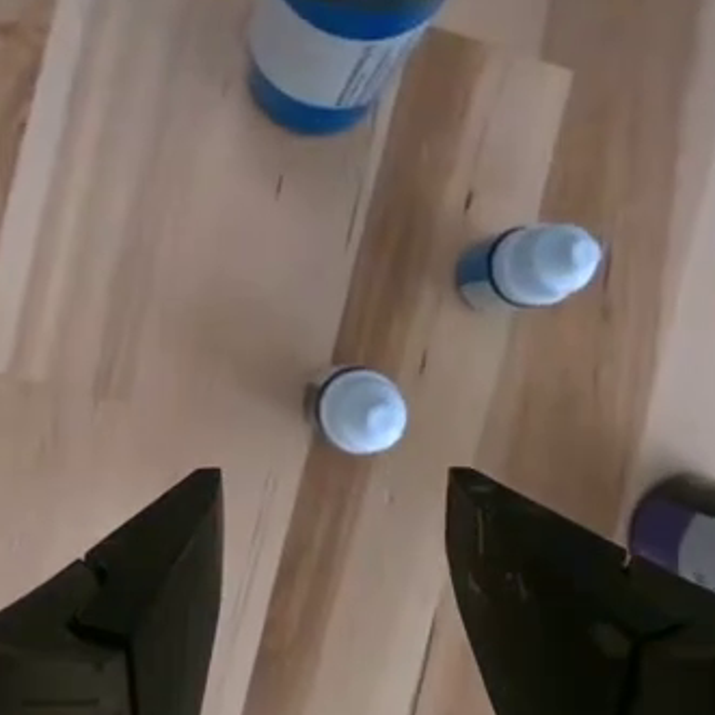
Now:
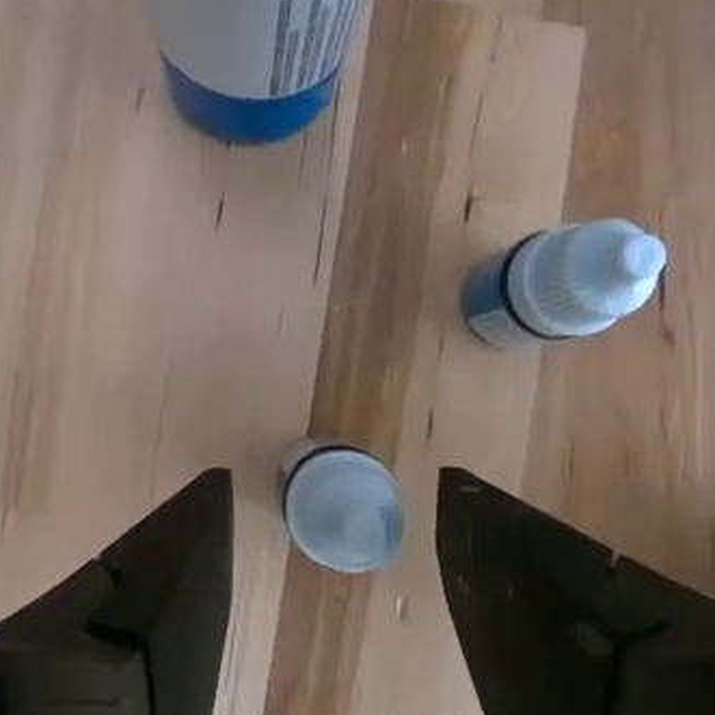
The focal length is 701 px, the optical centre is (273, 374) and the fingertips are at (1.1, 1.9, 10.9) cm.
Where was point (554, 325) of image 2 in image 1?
[522, 296]
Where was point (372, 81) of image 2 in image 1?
[404, 97]
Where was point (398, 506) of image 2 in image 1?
[402, 408]
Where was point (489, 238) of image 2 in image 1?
[482, 226]
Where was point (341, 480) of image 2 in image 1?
[364, 386]
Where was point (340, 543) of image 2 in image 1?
[357, 430]
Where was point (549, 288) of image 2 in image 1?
[522, 269]
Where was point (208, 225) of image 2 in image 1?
[270, 194]
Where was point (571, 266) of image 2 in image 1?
[538, 256]
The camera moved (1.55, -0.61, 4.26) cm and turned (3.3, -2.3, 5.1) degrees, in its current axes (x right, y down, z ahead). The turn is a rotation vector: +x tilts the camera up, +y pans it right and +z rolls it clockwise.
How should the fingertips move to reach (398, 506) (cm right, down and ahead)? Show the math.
Same point in image 1: (402, 408)
Lens distortion: small
Without the rotation = (402, 408) rotated by (-3.3, 2.3, -5.1) degrees = (436, 436)
Disparity in y = 436 - 506 = -70 px
Pixels from centre = 436 - 374 = 62 px
Depth = (focal length × move down - pixels from centre × move ahead) / disparity = (701 × (-0.61) - 62 × 4.26) / (-70) = (-427.61 - 264.12) / (-70) = -691.73 / (-70) = 9.9 cm
Right of the camera = (x - centre x) × depth / focal length = (398 - 273) × 9.9 / 701 = 1.8 cm
Down from the camera = (y - centre y) × depth / focal length = (506 - 374) × 9.9 / 701 = 1.9 cm
From the fingertips = (right, down, depth) - fingertips = (1.8, 1.9, 9.9) - (1.1, 1.9, 10.9) = (0.7, 0.0, -1.0) cm
Between the fingers? yes
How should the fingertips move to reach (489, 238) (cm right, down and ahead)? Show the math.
Same point in image 1: (482, 226)
Lens distortion: small
Without the rotation = (482, 226) rotated by (-3.3, 2.3, -5.1) degrees = (498, 247)
Disparity in x = 498 - 489 = 9 px, too small to triangulate
Depth ≈ 13.9 cm
Right of the camera = (x - centre x) × depth / focal length = (489 - 273) × 13.9 / 701 = 4.3 cm
Down from the camera = (y - centre y) × depth / focal length = (238 - 374) × 13.9 / 701 = -2.7 cm
From the fingertips = (right, down, depth) - fingertips = (4.3, -2.7, 13.9) - (1.1, 1.9, 10.9) = (3.2, -4.6, 3.0) cm
Between the fingers? no
